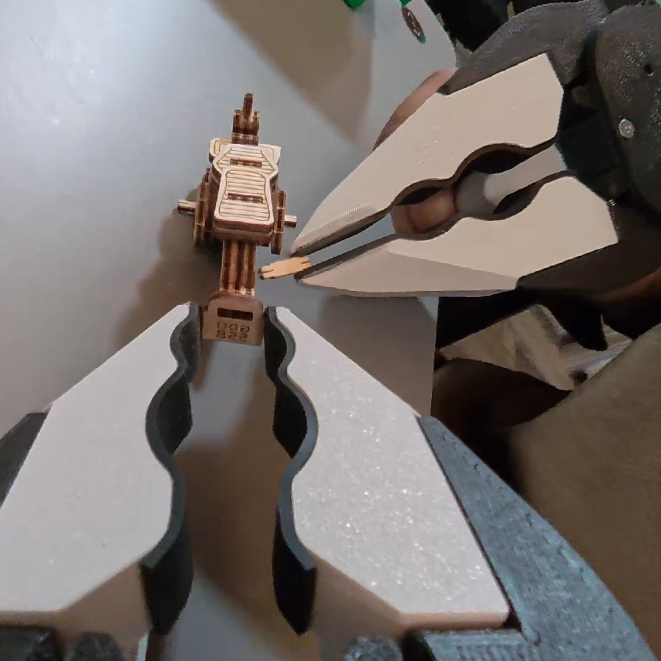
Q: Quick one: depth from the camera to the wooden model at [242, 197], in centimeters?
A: about 14.0 centimeters
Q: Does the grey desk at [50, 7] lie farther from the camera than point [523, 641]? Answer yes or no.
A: yes
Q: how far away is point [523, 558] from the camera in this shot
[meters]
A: about 0.074 meters
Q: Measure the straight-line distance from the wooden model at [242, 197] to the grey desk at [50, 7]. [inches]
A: about 4.2 inches
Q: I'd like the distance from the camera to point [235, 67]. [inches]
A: about 9.9 inches
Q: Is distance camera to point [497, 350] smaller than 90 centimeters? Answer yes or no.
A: no
